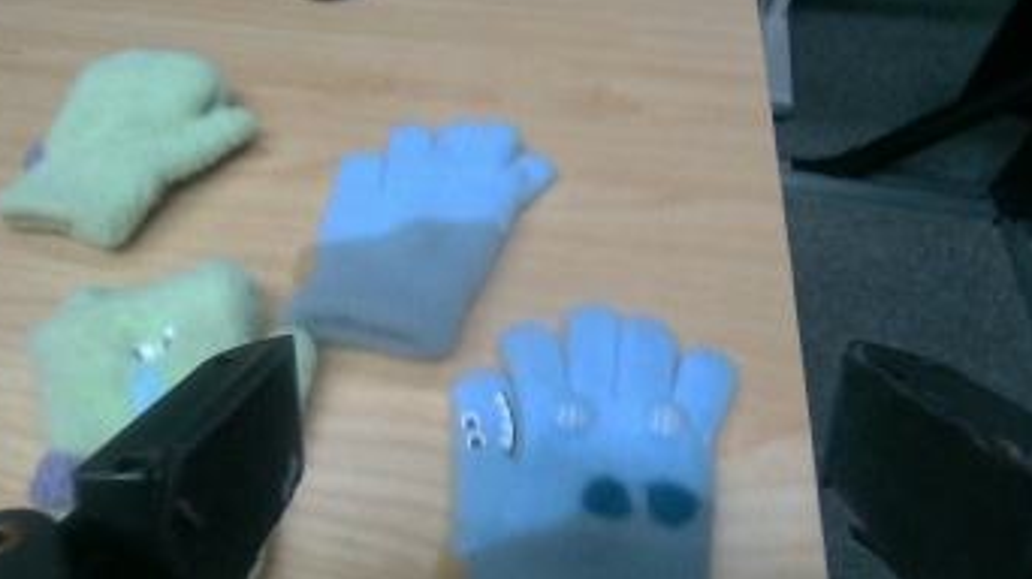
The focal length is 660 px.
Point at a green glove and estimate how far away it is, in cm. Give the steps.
Location: (149, 125)
Endpoints: (20, 227), (212, 67)
Span in the image = √((212 - 20)² + (227 - 67)²) = 250 px
True span ≈ 10.4 cm
Distance = focal length · true span / span in the image = 660 · 10.4 / 250 = 27.5 cm
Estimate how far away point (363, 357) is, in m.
0.226
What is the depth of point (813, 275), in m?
1.063
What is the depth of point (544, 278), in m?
0.247
